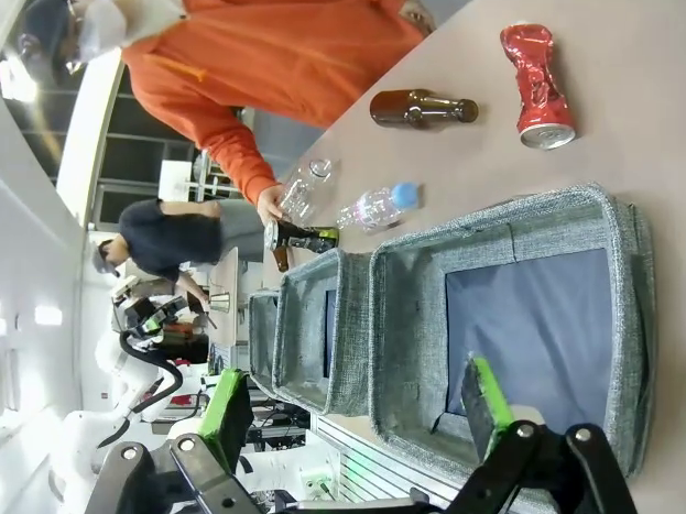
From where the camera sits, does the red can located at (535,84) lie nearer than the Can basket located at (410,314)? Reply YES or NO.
YES
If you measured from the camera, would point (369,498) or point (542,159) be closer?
point (542,159)
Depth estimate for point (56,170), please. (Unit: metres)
around 4.36 m
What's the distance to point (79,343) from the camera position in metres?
around 4.50 m
